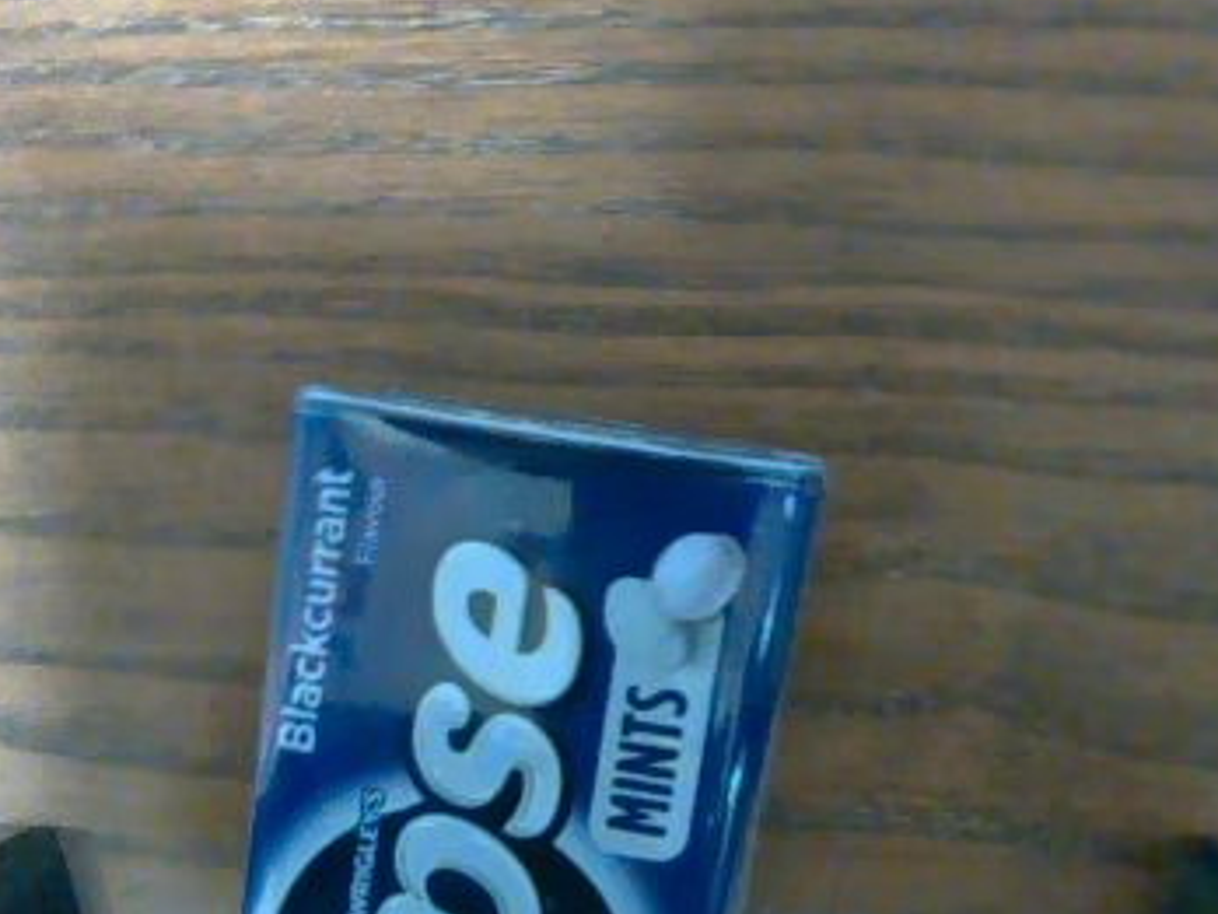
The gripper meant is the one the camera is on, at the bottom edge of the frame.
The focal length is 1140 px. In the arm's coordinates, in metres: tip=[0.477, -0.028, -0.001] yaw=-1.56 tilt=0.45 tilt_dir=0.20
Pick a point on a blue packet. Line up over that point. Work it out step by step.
Blue packet: pixel (537, 565)
Going straight down, the gripper lands at: (599, 896)
Offset right in the picture: about -0.004 m
Offset up in the picture: about 0.029 m
Picture right, in the arm's axes = (cos(yaw), sin(yaw)) = (cos(-1.56), sin(-1.56)) = (0.011, -1.000)
Picture up, in the arm's axes = (-sin(yaw), cos(yaw)) = (1.000, 0.011)
Move = offset right * picture right + offset up * picture up = -0.004 * (0.011, -1.000) + 0.029 * (1.000, 0.011) = (0.029, 0.004) m
Goal = tip + move = (0.477, -0.028) + (0.029, 0.004) = (0.506, -0.024) m
Distance to move = sqrt(0.029^2 + 0.004^2) = 0.029 m
Already lined up (within 0.02 m)? 0.029 >= 0.02, so no
